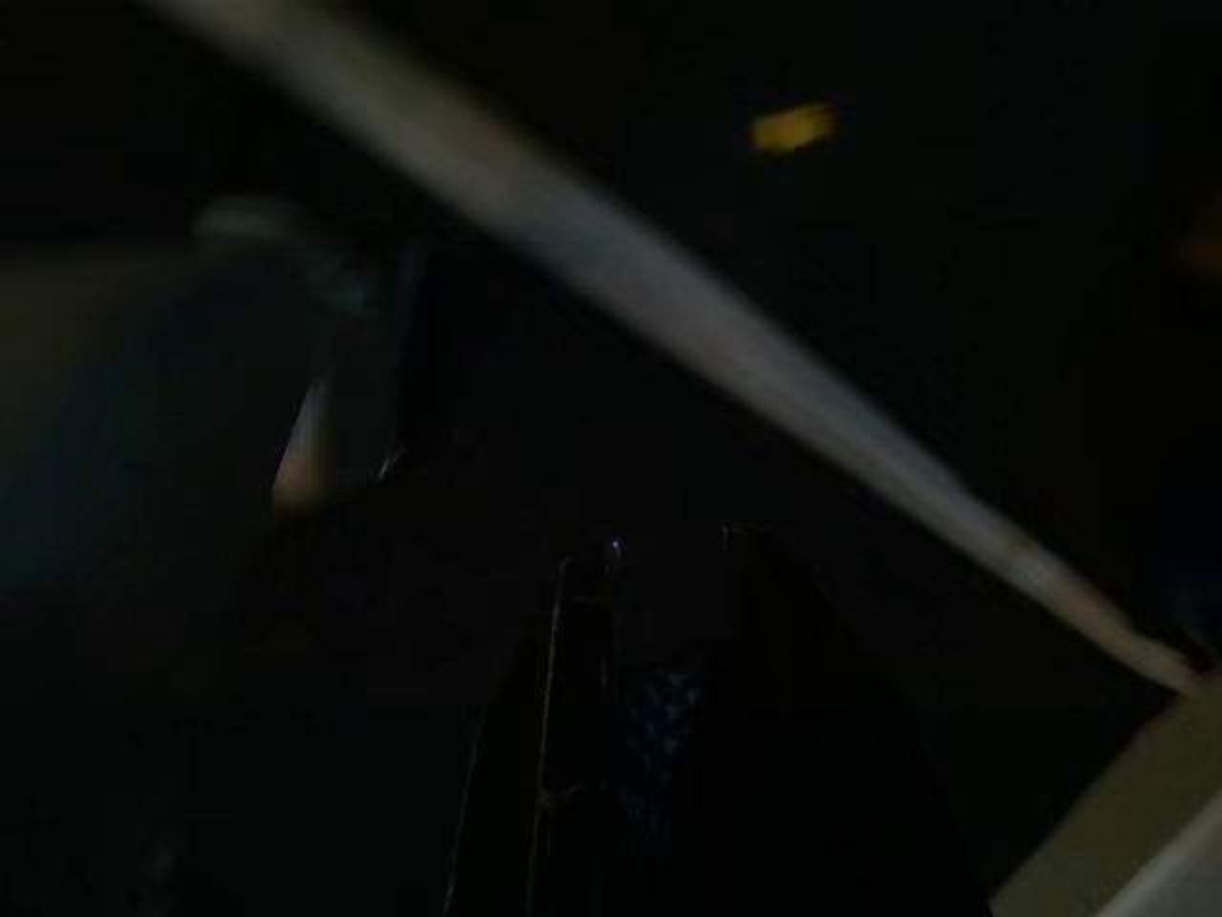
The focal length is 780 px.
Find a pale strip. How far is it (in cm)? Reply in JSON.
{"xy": [631, 285], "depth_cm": 56.5}
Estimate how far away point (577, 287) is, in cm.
56.3
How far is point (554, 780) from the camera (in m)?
0.07
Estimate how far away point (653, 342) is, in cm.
57.1
